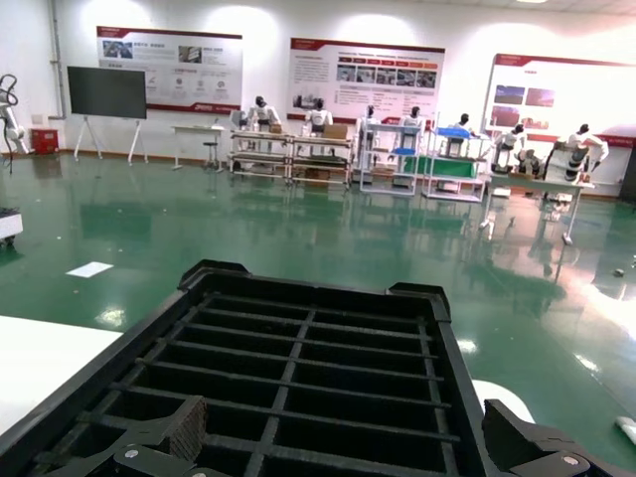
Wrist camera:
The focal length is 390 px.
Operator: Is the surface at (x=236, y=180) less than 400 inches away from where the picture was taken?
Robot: Yes
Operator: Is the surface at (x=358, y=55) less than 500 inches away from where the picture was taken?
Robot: Yes
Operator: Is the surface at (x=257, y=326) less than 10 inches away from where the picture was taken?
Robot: No
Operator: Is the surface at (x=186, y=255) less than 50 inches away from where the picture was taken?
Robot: No
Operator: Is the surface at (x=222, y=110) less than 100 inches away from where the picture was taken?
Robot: No
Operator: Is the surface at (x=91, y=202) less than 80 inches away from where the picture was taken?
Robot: No
